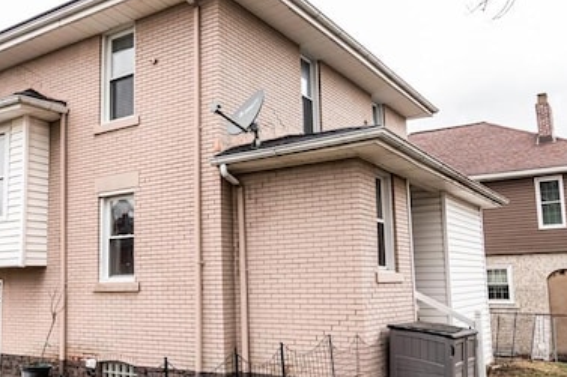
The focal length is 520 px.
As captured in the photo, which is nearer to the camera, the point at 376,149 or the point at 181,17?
the point at 376,149

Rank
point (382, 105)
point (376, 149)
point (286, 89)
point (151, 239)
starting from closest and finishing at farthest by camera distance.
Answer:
point (376, 149)
point (151, 239)
point (286, 89)
point (382, 105)

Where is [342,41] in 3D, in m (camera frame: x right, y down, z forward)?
(1.20, -3.09, 11.44)

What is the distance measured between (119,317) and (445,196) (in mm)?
6856

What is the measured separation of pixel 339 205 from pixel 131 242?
13.1ft

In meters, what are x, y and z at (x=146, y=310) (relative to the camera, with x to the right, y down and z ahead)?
(-2.40, 2.13, 8.87)

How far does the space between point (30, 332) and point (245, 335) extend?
4.87 metres

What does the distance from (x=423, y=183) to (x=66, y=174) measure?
6.98m

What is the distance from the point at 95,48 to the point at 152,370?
6323mm

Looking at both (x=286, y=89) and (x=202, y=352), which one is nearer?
(x=202, y=352)

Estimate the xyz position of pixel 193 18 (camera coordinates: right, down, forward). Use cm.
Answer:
(-158, -294, 914)

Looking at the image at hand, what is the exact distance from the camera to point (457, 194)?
37.3ft

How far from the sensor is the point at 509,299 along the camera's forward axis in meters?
18.8

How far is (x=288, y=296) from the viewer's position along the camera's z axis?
27.0 ft

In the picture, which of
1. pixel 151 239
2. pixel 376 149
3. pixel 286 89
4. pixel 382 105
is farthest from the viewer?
pixel 382 105

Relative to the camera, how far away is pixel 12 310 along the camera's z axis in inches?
407

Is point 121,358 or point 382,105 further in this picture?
point 382,105

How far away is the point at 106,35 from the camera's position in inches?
403

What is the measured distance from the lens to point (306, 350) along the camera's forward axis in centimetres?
793

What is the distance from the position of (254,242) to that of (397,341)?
2665mm

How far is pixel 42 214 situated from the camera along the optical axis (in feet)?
33.1

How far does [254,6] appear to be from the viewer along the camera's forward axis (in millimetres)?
9627

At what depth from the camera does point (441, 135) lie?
79.3 ft
